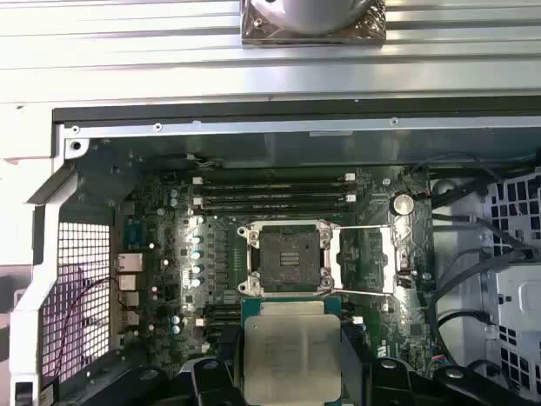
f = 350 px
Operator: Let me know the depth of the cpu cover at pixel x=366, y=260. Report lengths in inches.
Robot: 13.4 inches
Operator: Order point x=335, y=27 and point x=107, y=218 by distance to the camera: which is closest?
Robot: point x=107, y=218
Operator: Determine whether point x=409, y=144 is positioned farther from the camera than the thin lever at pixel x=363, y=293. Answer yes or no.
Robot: no
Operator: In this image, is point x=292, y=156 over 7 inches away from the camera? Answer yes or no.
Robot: yes
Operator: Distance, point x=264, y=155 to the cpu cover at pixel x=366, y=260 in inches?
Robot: 5.7 inches
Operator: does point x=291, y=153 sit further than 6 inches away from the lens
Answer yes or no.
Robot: yes
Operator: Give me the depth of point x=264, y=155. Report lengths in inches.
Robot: 12.0 inches
